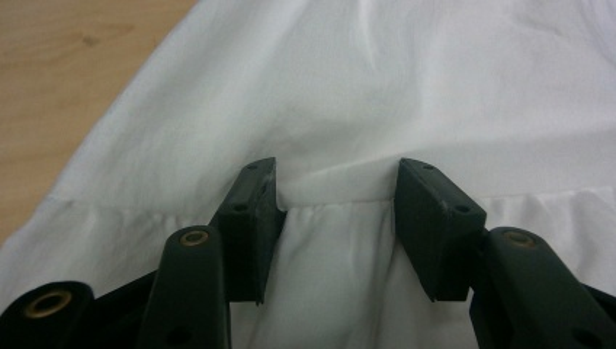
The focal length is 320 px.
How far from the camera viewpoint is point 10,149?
128 millimetres

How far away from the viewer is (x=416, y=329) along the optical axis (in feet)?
0.27

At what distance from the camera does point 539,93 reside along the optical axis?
124 millimetres

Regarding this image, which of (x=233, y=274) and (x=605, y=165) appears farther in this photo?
(x=605, y=165)

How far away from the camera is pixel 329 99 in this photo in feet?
0.40

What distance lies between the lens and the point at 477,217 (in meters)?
0.07

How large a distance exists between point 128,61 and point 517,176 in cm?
17.4

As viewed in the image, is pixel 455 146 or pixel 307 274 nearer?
pixel 307 274

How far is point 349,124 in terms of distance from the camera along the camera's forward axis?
0.12 metres

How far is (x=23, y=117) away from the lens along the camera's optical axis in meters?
0.14

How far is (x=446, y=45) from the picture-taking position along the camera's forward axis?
0.14m

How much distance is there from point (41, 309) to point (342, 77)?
4.57 inches

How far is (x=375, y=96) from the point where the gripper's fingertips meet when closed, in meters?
0.04

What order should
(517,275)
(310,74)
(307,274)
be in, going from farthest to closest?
(310,74) > (307,274) > (517,275)

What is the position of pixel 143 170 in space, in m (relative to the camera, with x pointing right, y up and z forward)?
(-0.057, 0.001, 0.108)

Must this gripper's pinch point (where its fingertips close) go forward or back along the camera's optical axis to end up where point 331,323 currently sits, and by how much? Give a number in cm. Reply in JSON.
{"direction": "back", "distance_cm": 3.0}

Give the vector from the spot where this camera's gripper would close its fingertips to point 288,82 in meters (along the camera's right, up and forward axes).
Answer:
(-0.018, 0.045, 0.016)

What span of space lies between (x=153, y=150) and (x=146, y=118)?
1.7 centimetres

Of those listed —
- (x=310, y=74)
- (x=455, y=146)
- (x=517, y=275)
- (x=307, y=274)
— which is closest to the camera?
(x=517, y=275)

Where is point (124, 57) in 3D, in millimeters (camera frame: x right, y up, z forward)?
(-90, 58, 154)

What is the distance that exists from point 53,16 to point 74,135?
9.3 cm

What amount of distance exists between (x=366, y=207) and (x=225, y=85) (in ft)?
0.25

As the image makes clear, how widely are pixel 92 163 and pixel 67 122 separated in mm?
43

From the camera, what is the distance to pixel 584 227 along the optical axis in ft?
0.31

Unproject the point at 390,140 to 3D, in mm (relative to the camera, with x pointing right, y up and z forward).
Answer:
(29, 12, 113)

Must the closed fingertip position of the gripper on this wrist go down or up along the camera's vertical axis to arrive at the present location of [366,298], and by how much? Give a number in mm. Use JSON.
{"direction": "down", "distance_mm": 27}

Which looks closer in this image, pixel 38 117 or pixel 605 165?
pixel 605 165
